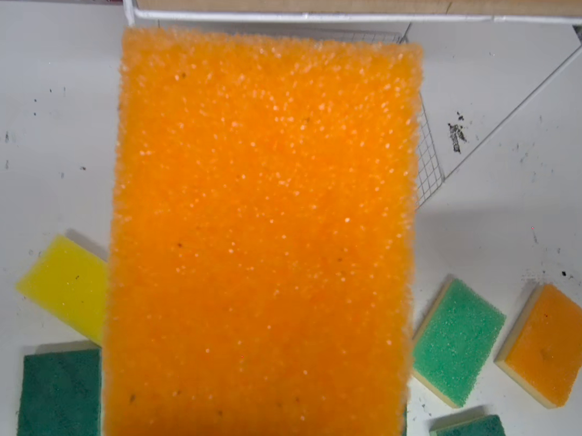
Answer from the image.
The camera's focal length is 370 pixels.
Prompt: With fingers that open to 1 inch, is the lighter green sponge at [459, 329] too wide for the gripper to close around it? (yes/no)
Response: yes

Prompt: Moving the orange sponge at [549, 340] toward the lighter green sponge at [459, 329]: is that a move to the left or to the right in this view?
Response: left

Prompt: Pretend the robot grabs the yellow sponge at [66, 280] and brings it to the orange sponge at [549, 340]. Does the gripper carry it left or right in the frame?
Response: right

